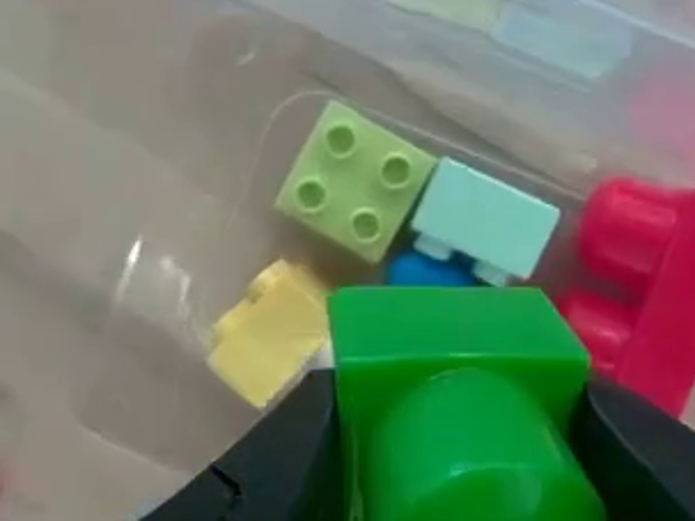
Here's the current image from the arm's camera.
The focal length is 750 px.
From end to end, how long is the pale mint block near (478, 219) (cm)? 3 cm.
I'm about to grab the green block near (361, 173). How wide is it (cm)? 3 cm.
The pale mint block near (478, 219) — how wide is it in reality (cm)? 2 cm.
